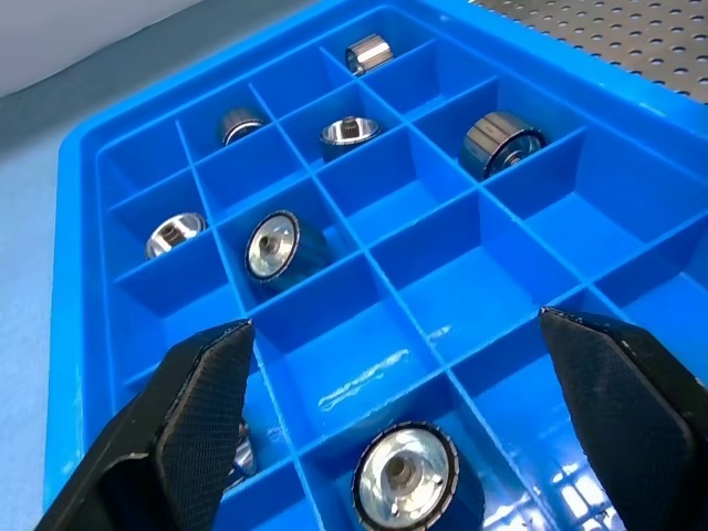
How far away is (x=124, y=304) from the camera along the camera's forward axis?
194mm

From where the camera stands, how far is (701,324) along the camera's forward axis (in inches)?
5.98

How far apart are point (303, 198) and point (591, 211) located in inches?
5.14

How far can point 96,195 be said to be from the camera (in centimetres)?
23.1

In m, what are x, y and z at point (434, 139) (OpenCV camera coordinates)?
(0.041, -0.066, 0.219)

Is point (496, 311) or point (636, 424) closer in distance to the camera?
point (636, 424)

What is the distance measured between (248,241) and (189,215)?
1.65 inches

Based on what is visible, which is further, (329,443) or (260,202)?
(260,202)

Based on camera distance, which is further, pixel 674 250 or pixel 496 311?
pixel 496 311

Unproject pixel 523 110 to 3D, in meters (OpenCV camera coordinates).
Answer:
(0.079, -0.075, 0.201)

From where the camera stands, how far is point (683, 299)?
0.16 meters

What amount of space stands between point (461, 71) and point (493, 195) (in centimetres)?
9.4

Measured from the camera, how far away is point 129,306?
0.647ft

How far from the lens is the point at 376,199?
231 millimetres

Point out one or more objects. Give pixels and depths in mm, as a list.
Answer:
- roller (406, 479): 126 mm

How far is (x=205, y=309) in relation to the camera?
0.22 m

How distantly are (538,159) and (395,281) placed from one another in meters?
0.08

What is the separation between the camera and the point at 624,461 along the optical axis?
74 millimetres
